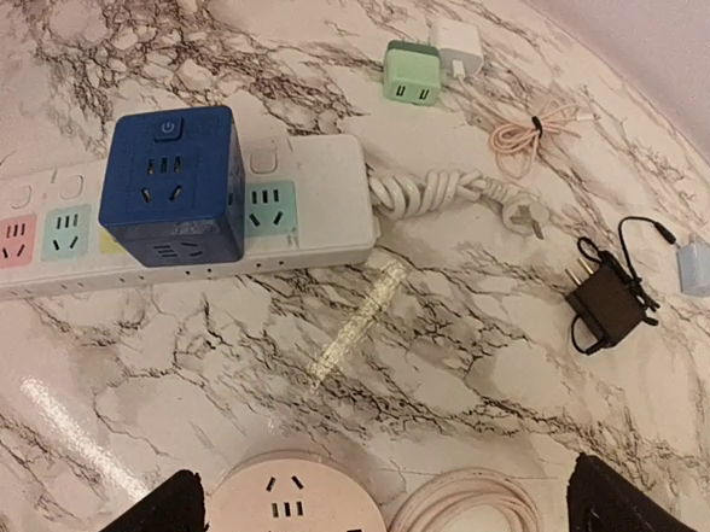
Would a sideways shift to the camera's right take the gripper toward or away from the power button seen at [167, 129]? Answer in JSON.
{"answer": "away from"}

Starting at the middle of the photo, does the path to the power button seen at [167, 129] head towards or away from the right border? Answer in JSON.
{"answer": "away from"}

